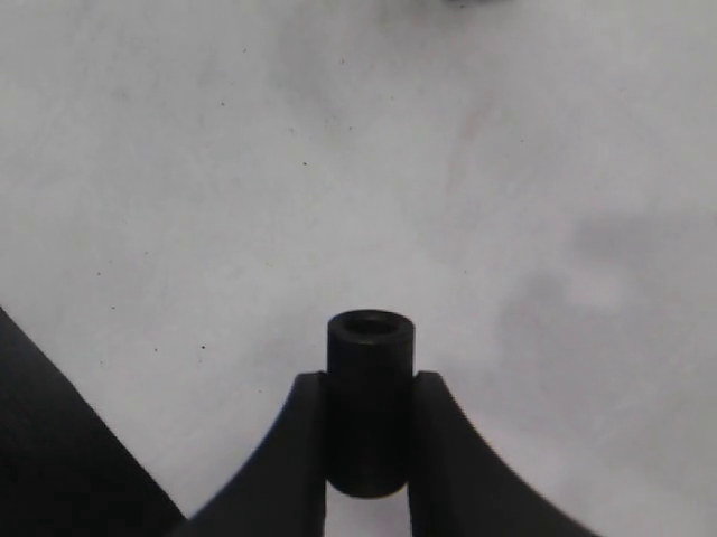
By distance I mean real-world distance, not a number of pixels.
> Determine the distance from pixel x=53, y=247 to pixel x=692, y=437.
33.9 cm.
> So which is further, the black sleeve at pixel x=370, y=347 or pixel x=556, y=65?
Pixel x=556, y=65.
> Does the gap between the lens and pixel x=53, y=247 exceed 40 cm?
No.
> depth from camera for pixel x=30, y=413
27.5 cm.
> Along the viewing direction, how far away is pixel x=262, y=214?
28.3 cm.
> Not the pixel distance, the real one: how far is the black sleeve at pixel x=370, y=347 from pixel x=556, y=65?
23.7 cm.
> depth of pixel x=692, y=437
28.2 cm.
